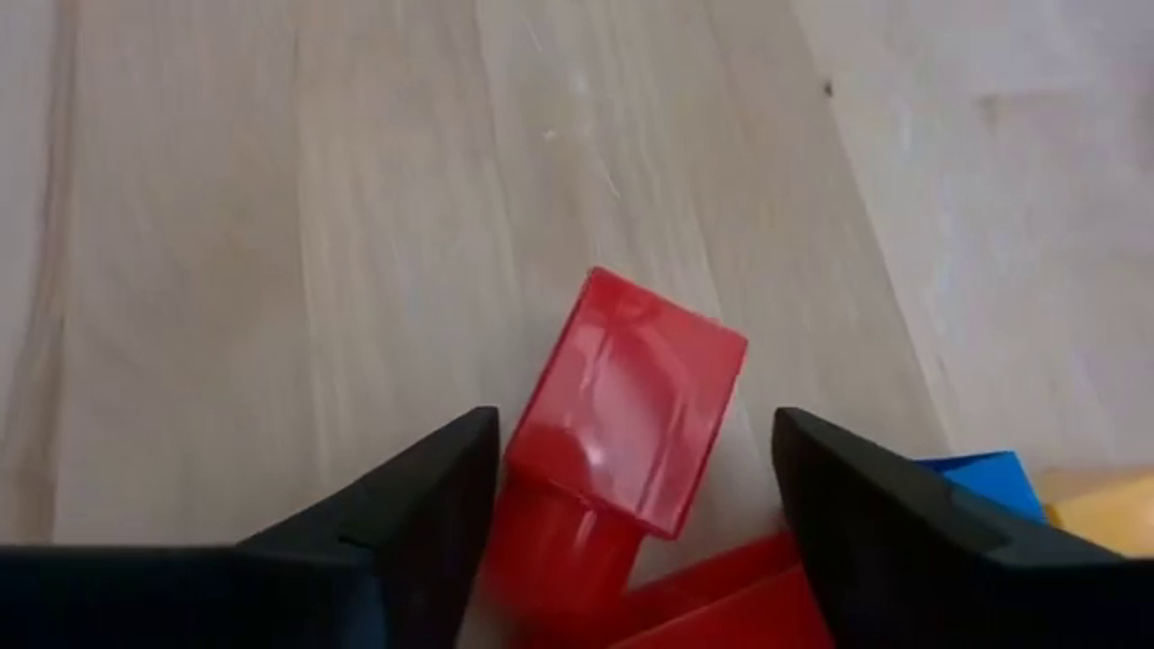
The real width of the red block at (606, 453) is roughly 3 centimetres.
Physically, the red block at (606, 453) is about 5 centimetres in length.
The red block at (606, 453) lies at roughly 9 centimetres from the camera.
